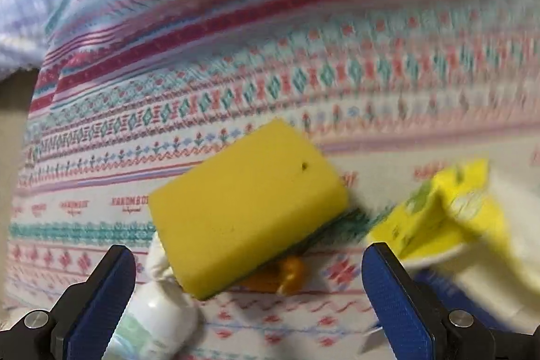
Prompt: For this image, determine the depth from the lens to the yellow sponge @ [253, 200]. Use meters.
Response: About 0.159 meters from the camera.

